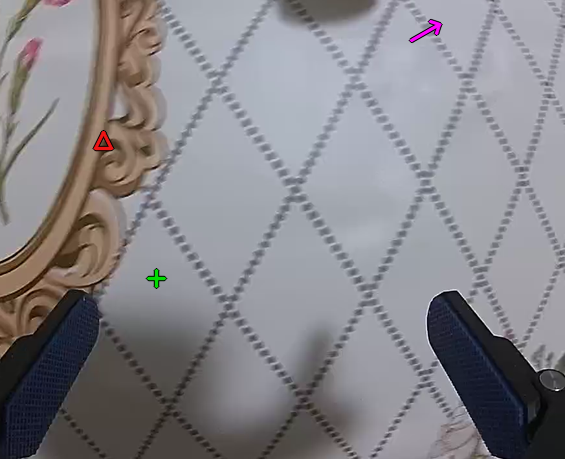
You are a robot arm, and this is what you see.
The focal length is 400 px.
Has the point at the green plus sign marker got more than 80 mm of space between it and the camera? Yep
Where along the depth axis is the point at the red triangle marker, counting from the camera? 169 mm
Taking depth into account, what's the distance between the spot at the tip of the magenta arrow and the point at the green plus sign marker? 195 mm
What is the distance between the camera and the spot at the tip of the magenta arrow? 184 mm
